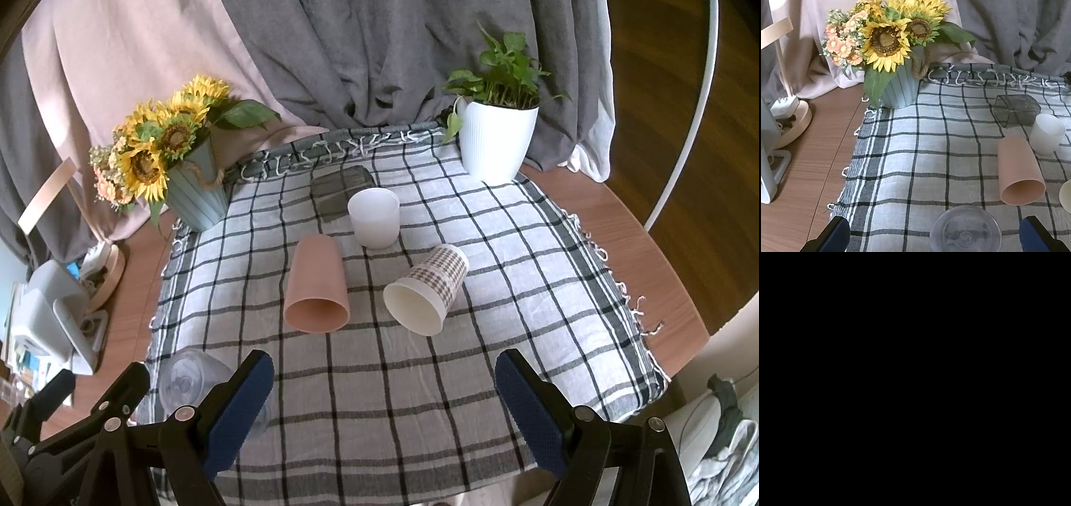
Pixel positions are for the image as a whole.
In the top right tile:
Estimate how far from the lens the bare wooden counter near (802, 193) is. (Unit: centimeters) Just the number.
34.8
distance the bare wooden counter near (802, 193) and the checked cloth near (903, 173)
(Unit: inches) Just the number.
8.2
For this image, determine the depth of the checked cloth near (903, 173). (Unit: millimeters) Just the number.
357
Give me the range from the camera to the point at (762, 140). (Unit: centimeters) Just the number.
31.6
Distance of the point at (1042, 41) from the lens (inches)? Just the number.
18.2
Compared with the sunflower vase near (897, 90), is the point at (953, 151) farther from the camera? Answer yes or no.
no
